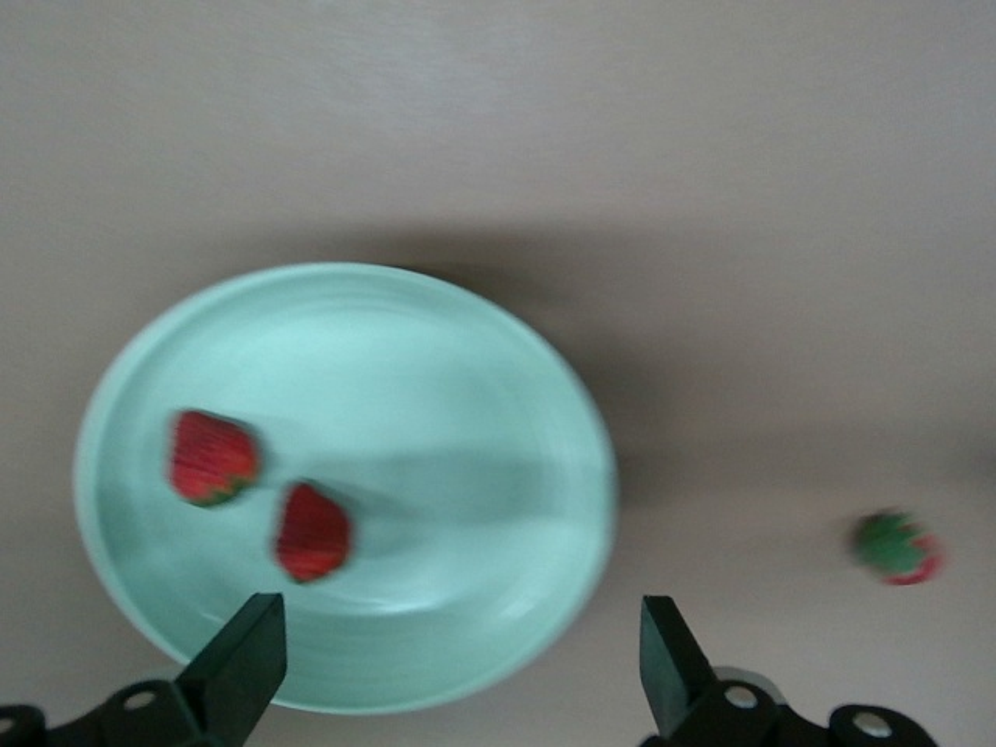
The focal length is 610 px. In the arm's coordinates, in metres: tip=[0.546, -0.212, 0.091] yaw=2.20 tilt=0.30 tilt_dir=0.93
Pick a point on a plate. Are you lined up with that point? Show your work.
Plate: at (420, 405)
Spot straight below the gripper: (456, 448)
Gap right in the image ≈ -0.012 m
Gap up in the image ≈ 0.020 m
Image right, in the arm's axes = (cos(yaw), sin(yaw)) = (cos(2.20), sin(2.20)) = (-0.589, 0.808)
Image up, in the arm's axes = (-sin(yaw), cos(yaw)) = (-0.808, -0.589)
Move = gap right * image right + gap up * image up = -0.012 * (-0.589, 0.808) + 0.020 * (-0.808, -0.589) = (-0.009, -0.021) m
Target = tip + move = (0.546, -0.212) + (-0.009, -0.021) = (0.537, -0.233) m
Length of the move = sqrt((-0.009)^2 + (-0.021)^2) = 0.023 m
Lined up (within 0.02 m)? 0.023 >= 0.02, so no
